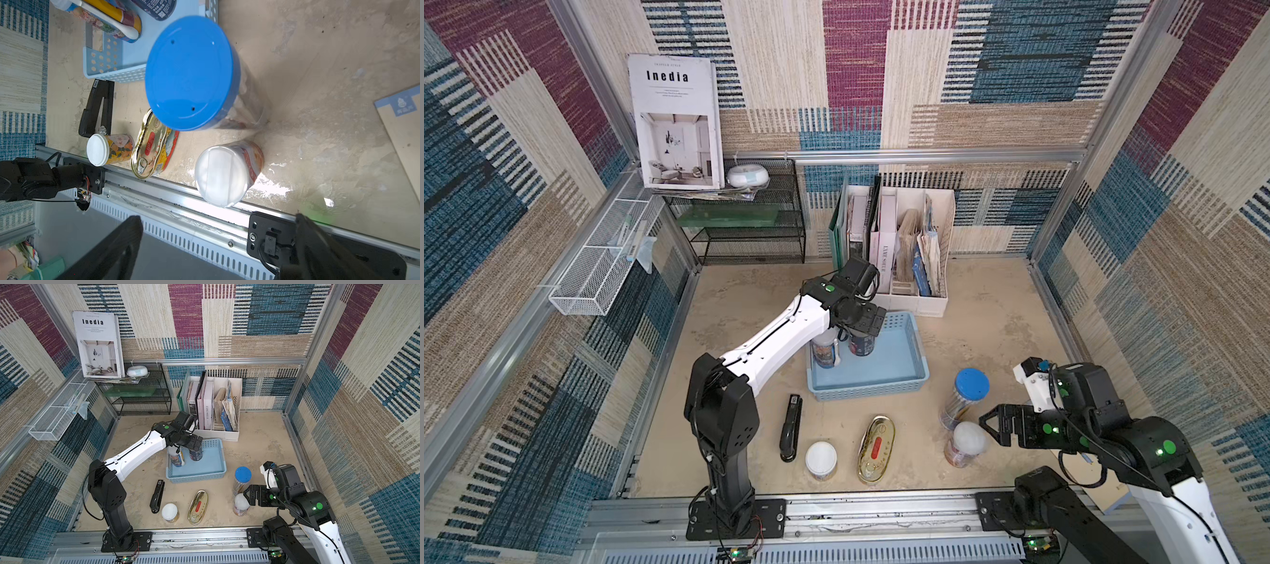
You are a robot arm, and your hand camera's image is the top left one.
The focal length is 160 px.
* **end effector lateral offset to the white-lidded jar @ (222, 174):** Right by 5 millimeters.
* **the white-lidded jar @ (222, 174) ahead of fingertips along the tool axis:** 82 millimeters.
